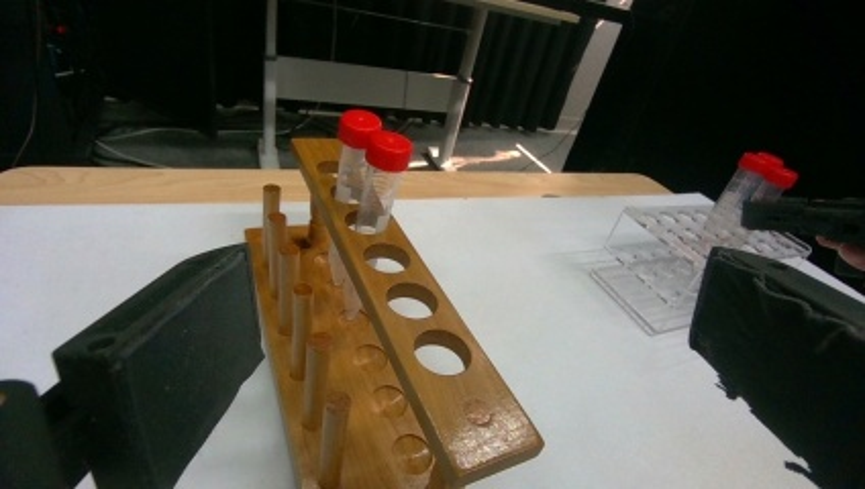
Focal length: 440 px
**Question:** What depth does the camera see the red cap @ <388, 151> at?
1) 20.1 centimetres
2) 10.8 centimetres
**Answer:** 1)

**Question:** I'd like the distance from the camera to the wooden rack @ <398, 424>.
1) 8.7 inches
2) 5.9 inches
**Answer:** 1)

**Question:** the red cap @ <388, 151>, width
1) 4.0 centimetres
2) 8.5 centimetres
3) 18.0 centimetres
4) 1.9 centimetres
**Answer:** 4)

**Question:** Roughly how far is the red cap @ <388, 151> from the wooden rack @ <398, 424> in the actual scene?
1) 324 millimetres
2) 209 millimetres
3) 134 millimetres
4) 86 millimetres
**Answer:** 3)

